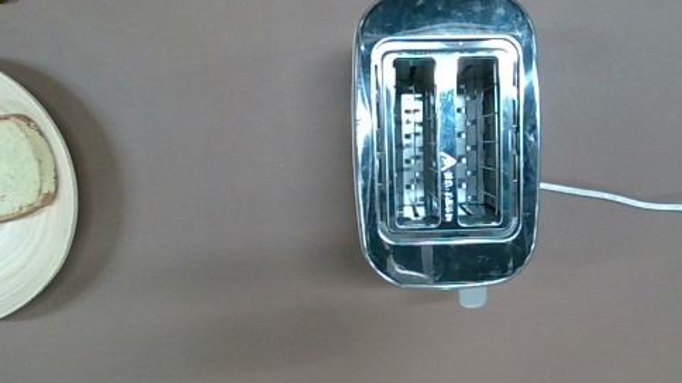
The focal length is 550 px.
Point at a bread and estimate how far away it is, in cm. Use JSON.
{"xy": [6, 158], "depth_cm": 57.5}
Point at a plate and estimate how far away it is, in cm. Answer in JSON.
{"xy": [9, 261], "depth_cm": 60.5}
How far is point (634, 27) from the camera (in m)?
0.619
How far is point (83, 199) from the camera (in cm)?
62.3
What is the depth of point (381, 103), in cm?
44.4
